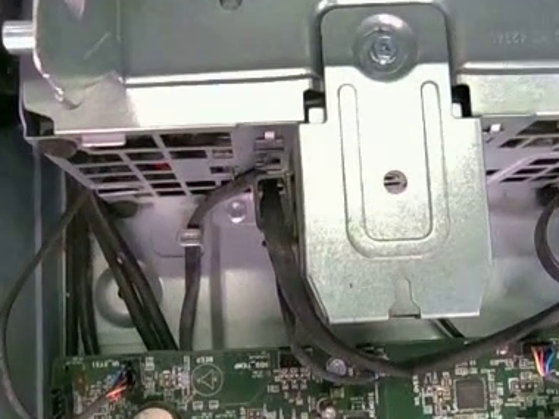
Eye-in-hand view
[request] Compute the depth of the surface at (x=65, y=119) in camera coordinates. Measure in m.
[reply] 0.156
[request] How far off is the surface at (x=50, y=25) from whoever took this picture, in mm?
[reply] 103
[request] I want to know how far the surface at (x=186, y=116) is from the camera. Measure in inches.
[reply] 6.2
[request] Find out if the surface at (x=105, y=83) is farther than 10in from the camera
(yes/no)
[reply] no
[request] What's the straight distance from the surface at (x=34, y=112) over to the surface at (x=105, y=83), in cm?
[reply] 2.0
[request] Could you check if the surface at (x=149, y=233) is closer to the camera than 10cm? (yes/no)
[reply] no
